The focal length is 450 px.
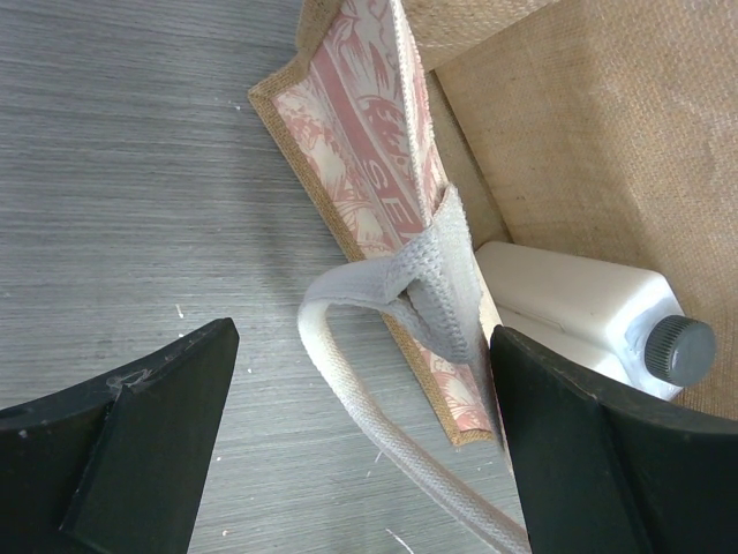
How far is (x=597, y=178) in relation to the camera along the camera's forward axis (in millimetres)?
239

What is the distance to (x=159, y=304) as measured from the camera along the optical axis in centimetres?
30.8

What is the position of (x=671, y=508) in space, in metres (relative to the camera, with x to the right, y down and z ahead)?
(0.043, 0.033, 0.064)

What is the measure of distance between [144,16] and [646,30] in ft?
0.90

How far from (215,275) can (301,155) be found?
0.10 m

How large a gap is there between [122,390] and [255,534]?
1.111 ft

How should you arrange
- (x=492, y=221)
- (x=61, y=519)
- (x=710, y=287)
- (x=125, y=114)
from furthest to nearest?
1. (x=492, y=221)
2. (x=125, y=114)
3. (x=710, y=287)
4. (x=61, y=519)

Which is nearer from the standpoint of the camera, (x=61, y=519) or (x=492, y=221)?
(x=61, y=519)

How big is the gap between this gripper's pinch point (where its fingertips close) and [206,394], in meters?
0.05

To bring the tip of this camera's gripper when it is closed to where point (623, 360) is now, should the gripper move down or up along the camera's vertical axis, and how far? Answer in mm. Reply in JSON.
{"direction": "down", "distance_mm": 26}

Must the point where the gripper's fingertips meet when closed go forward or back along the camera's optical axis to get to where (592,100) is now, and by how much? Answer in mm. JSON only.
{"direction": "forward", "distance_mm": 66}

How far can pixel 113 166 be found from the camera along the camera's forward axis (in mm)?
284

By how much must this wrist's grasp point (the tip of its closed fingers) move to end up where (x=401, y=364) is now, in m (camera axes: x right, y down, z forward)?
(0.030, 0.054, 0.230)

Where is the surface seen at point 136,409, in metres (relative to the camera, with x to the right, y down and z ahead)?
(-0.044, 0.025, 0.085)

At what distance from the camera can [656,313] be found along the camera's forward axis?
0.773 feet

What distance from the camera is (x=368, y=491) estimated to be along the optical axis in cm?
39.1

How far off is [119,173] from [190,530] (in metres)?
0.24

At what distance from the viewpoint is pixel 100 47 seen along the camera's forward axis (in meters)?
0.27

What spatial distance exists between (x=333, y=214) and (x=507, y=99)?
13.8 cm

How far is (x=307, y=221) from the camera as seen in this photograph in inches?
13.02

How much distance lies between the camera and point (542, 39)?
22.0cm

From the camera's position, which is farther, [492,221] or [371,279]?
[492,221]

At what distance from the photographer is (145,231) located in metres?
0.30

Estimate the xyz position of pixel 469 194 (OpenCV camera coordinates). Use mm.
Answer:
(81, -68, 363)

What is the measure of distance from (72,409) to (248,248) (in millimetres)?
253

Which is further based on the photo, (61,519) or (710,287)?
(710,287)

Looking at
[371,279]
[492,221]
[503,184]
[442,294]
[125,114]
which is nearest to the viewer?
[442,294]
